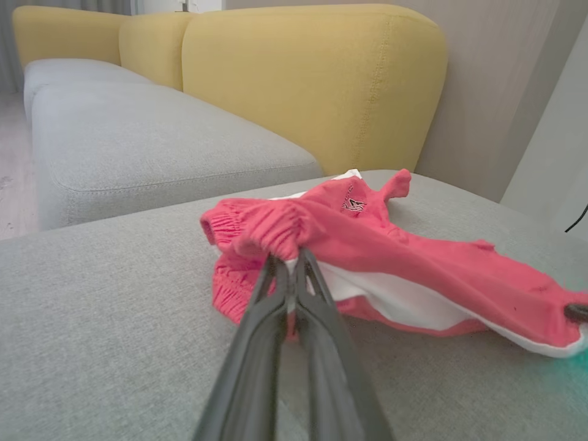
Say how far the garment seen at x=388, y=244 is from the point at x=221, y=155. About 51.7 centimetres
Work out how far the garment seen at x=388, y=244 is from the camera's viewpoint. About 14.1 centimetres
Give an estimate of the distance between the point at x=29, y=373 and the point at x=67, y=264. About 10.4 centimetres
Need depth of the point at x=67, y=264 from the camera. About 23.1 centimetres
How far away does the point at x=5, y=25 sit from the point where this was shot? About 226.2 centimetres
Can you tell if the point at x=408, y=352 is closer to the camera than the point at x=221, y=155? Yes
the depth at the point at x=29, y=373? About 14.7 centimetres
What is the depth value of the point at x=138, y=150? About 54.5 centimetres
